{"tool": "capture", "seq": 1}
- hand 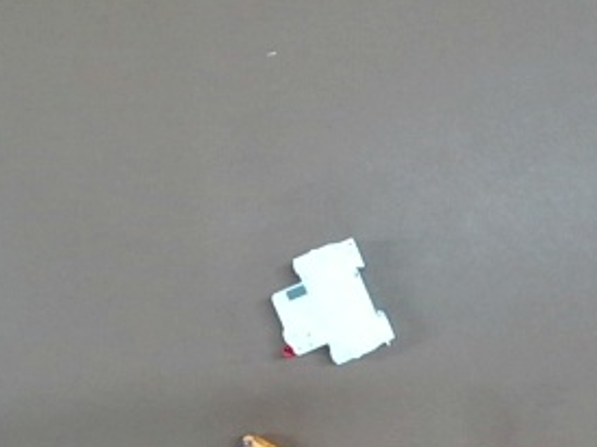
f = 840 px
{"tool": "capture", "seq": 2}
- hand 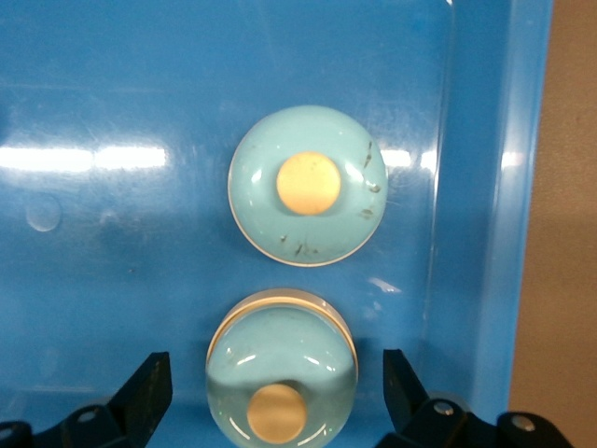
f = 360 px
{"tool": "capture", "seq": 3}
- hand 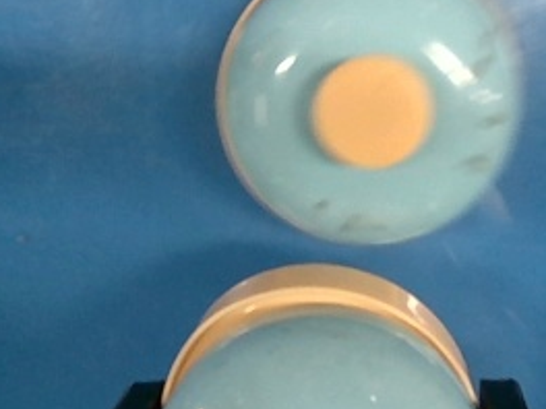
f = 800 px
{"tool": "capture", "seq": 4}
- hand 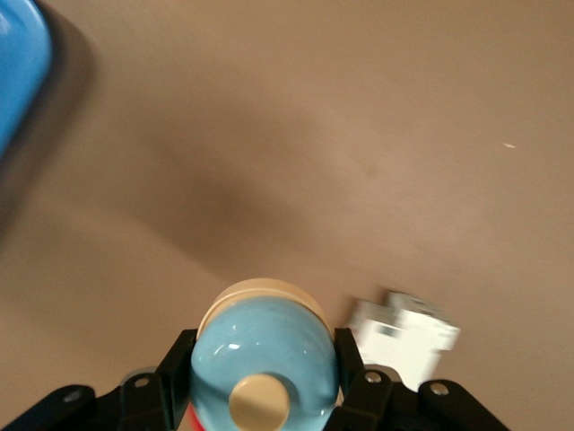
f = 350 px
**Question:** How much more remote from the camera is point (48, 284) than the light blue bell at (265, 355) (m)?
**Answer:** Something like 0.183 m.

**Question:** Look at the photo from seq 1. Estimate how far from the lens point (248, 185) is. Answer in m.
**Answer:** I'd say 0.604 m.

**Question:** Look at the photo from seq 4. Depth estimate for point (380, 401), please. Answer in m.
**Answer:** It's about 0.100 m away.

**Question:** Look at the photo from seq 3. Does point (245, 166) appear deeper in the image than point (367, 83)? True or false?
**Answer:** True

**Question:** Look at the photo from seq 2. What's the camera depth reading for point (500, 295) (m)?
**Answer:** 0.130 m or so.

